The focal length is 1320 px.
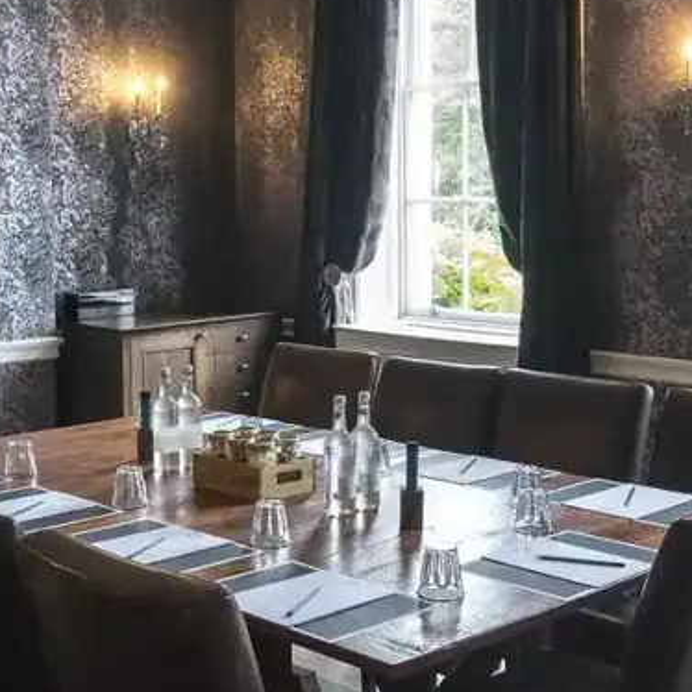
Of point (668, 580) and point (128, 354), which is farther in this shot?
point (128, 354)

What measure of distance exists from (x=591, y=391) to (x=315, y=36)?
109 inches

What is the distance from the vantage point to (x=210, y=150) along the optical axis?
20.8ft

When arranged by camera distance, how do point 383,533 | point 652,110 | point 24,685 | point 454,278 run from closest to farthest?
point 24,685 → point 383,533 → point 652,110 → point 454,278

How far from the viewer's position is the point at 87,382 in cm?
567

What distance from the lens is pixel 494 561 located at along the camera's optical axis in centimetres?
255

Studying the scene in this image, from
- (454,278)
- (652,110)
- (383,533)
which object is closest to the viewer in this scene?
(383,533)

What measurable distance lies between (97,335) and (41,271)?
410mm

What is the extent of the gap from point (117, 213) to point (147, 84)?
613 millimetres

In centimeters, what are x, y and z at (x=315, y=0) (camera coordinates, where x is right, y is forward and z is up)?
(-13, 580, 153)

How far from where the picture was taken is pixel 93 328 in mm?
5623

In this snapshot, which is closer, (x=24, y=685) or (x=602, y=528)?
(x=24, y=685)

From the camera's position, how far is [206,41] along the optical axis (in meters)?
6.26

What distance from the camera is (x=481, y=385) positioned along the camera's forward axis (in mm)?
3853

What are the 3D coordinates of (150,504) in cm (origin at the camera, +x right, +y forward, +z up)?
(-44, 295, -35)

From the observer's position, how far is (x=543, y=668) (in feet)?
8.91

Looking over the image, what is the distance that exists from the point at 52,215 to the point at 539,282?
218 centimetres

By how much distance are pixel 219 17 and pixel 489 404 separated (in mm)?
3187

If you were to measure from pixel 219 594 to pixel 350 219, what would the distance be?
159 inches

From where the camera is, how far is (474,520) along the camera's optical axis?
2.86 meters

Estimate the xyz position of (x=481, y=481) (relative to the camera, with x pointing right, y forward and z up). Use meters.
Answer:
(0.33, 3.22, -0.33)

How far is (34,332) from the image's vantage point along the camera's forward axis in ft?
18.8

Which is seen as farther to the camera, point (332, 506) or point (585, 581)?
point (332, 506)
